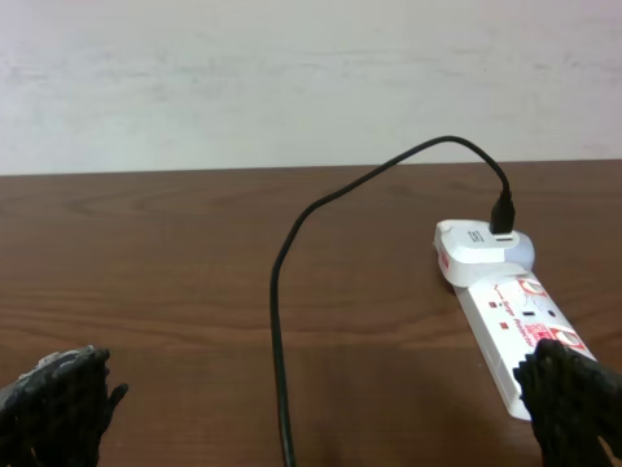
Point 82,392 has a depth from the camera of 3.2 inches.
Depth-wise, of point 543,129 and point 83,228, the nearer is point 83,228.
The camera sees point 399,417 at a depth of 10.5 inches.
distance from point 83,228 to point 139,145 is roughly 6.7 inches
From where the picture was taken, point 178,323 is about 13.6 inches away.
